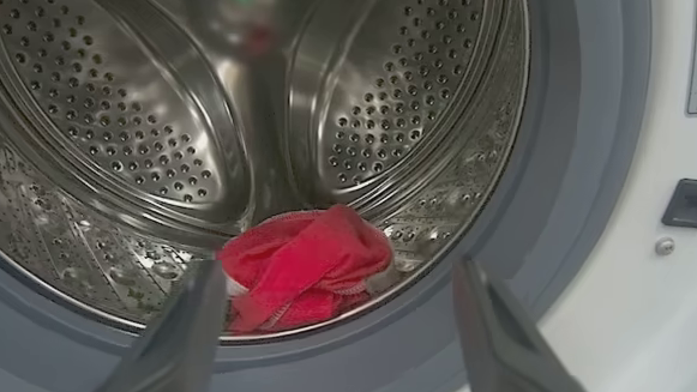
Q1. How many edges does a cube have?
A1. A cube has twelve edges.

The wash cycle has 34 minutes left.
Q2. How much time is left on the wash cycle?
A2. 34 minutes.

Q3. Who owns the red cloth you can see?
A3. I can't tell who owns the red cloth from the photo.

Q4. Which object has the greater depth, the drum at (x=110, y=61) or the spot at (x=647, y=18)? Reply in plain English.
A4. The drum at (x=110, y=61), it's more distant.

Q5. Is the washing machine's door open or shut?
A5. The washing machine's door is open.

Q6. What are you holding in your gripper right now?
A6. Nothing.

